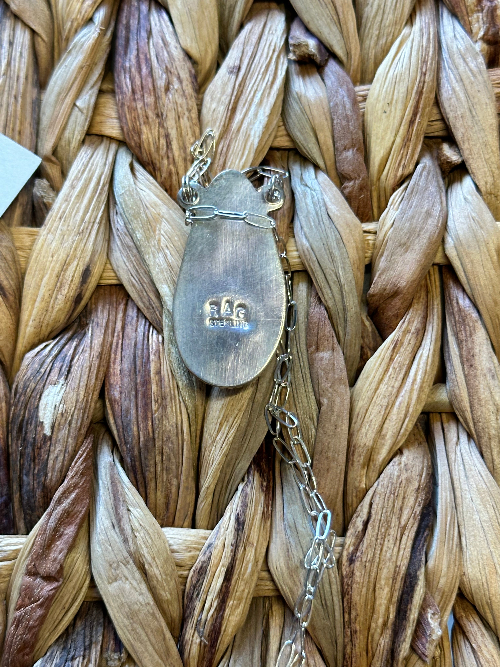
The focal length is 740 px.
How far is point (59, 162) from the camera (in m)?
0.138
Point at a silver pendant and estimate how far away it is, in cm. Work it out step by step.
Pixel: (229, 284)
Edge pixels: (225, 386), (231, 170)
Apparent size = sqrt((231 - 225)**2 + (386 - 170)**2) = 216 px
Physical size ~ 3.8 cm
Distance from the camera = focal length * physical size / apparent size = 740 * 3.8 / 216 = 13.0 cm
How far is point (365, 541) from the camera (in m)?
0.128
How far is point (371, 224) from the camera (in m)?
0.139
